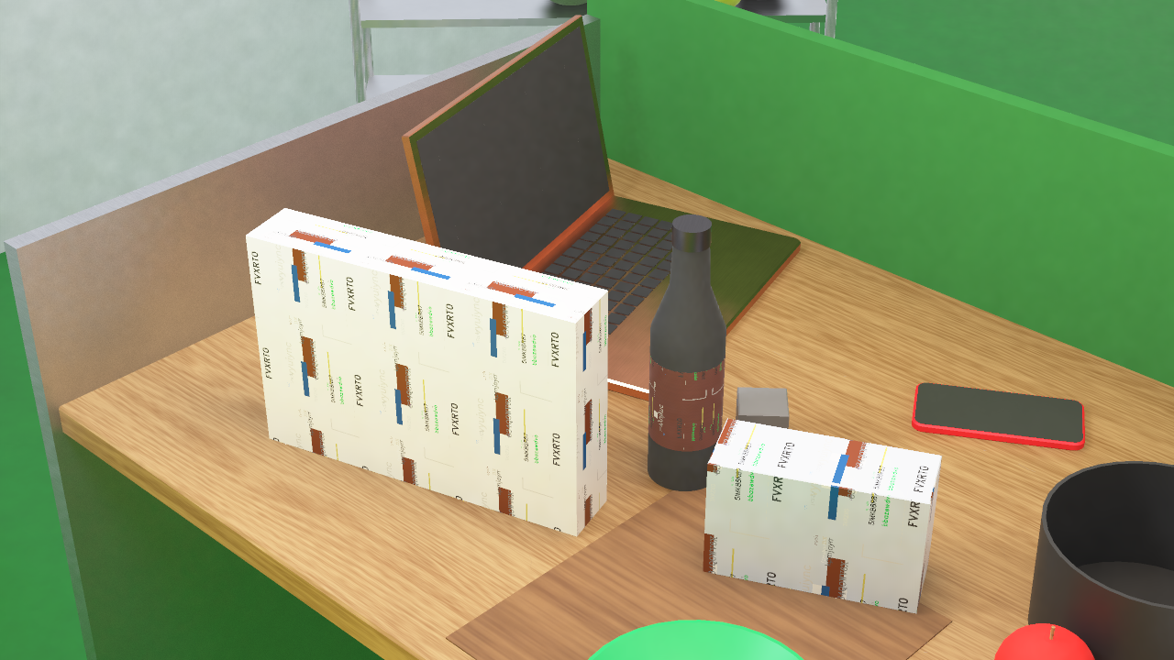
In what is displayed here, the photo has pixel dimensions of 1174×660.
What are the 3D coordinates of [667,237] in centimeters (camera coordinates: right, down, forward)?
(8.2, -9.4, 176.3)

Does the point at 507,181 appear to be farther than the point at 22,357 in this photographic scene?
No

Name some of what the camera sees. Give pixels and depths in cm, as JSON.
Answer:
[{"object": "laptop", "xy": [560, 202], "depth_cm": 175.0}, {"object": "bottle", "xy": [686, 364], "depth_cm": 135.2}]

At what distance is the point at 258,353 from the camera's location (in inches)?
62.99

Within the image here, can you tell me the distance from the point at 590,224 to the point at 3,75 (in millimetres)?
2140

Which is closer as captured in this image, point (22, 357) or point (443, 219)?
point (443, 219)

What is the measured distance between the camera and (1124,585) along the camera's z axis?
1.310 metres

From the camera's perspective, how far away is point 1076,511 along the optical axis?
1.297 m

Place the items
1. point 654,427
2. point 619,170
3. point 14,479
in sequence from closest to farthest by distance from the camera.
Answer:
point 654,427 → point 619,170 → point 14,479

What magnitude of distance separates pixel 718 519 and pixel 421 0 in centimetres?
191.5

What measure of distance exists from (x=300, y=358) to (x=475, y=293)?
19.8cm

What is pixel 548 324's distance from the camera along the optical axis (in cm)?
127.7

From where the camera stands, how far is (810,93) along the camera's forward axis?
1711 millimetres

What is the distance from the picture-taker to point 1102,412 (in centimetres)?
151.6

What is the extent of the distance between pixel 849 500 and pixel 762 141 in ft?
2.016

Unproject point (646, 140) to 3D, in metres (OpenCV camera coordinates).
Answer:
(0.065, -0.207, 1.898)

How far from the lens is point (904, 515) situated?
1.244 metres

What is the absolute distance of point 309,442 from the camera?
146.0 centimetres
